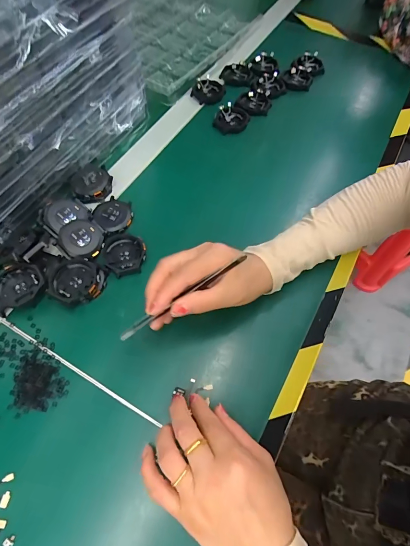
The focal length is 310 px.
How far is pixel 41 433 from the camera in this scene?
0.28 metres

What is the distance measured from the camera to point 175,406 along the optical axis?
0.27 m

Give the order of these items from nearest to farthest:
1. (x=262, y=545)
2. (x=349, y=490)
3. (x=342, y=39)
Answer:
(x=262, y=545) < (x=349, y=490) < (x=342, y=39)

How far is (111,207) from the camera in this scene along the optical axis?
393mm

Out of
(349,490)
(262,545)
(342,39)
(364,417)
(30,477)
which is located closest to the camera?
(262,545)

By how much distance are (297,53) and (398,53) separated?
0.776 ft

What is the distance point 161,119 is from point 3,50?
30.4 cm

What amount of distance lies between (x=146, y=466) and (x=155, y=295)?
0.442 feet

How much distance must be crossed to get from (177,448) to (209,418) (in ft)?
0.12

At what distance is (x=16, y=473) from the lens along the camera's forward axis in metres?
0.27

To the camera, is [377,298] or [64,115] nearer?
[64,115]

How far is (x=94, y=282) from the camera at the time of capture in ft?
1.10

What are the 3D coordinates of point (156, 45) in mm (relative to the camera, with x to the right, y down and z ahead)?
(-95, -442, 610)

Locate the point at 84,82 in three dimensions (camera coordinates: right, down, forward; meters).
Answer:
(-0.147, -0.232, 0.382)

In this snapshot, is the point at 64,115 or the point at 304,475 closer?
the point at 64,115

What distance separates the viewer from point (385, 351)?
1.15 meters

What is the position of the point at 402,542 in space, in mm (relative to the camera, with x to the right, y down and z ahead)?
(189, 259, 301)

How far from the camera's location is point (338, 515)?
35.2 centimetres

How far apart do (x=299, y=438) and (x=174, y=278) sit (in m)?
0.34

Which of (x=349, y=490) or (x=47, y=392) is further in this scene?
(x=349, y=490)

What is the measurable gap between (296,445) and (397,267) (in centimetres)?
98.9

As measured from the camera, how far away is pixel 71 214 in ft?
1.24

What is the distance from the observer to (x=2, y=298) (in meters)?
0.33
